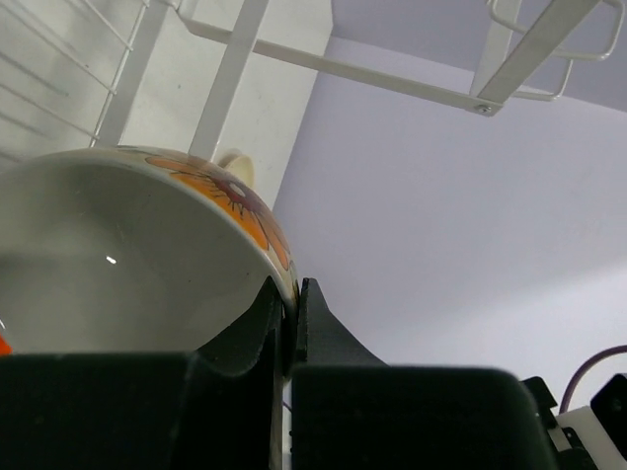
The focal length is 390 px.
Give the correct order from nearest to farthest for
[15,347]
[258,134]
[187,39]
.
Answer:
[15,347] → [187,39] → [258,134]

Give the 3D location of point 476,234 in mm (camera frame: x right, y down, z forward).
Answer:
(355, -1, 842)

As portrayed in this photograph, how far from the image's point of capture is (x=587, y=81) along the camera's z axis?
2.492ft

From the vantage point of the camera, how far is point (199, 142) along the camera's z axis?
208 mm

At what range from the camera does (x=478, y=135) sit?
2.797ft

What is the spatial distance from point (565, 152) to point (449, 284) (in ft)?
1.239

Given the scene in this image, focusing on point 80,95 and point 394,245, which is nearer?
point 80,95

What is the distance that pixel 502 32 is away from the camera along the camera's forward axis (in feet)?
0.695

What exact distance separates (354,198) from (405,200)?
0.366 ft

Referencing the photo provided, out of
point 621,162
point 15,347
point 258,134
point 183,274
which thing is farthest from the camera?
point 621,162

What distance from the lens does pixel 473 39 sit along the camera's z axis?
2.472ft

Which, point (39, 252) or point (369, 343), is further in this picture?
point (369, 343)

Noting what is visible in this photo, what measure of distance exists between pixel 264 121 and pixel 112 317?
48.6 centimetres

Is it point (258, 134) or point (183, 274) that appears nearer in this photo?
point (183, 274)

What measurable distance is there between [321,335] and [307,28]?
70.3cm

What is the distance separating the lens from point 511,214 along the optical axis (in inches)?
32.92

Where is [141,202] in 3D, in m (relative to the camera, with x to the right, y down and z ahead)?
(-0.072, -0.013, 0.161)

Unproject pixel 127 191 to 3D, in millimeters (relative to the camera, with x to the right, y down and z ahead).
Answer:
(-74, -18, 154)

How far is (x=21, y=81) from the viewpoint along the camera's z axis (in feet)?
0.669

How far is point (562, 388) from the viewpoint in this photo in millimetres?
810

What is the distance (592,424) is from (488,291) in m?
0.616

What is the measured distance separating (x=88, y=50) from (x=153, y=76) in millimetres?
72

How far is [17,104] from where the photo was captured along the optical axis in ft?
0.676
